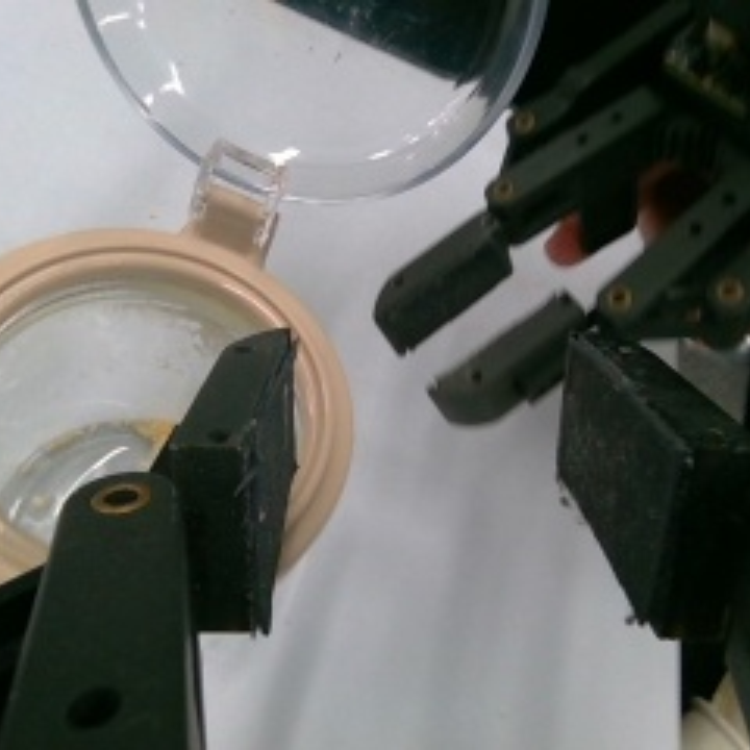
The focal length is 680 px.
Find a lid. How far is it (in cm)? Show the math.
Location: (351, 85)
Edge pixels: (135, 101), (507, 101)
Span in pixels = 507 − 135 = 372 px
Actual span ≈ 6.9 cm
Depth = focal length × actual span ÷ span in pixels = 680 × 6.9 ÷ 372 = 12.6 cm
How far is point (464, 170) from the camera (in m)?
0.331
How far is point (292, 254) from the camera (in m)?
0.272
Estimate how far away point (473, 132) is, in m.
0.124
